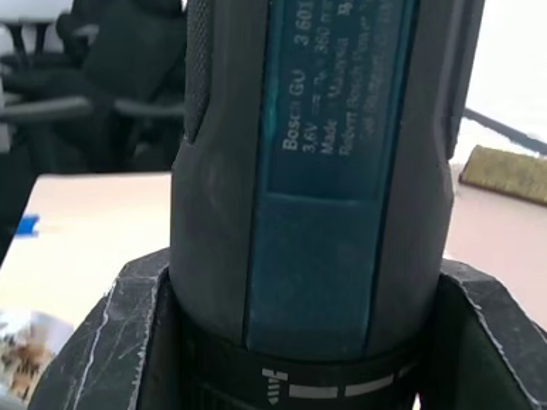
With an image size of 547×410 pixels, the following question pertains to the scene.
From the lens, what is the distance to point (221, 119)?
0.06 m

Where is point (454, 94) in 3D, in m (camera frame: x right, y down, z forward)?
(0.021, -0.013, 0.064)

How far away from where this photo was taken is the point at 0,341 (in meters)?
0.23

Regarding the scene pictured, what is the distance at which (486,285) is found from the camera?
75 mm

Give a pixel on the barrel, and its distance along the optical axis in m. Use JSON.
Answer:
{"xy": [325, 152], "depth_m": 0.061}

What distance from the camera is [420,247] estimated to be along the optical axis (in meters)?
0.07

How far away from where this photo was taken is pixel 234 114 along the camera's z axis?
62 mm

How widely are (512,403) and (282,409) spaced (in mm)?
27

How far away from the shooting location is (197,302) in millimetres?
71

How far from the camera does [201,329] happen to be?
72 mm

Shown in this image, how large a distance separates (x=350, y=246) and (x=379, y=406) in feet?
0.08

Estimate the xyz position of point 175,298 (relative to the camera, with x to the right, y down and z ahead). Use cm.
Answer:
(-1.3, 1.3, 7.6)

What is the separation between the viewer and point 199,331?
7.2cm

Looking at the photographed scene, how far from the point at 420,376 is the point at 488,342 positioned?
0.057 feet
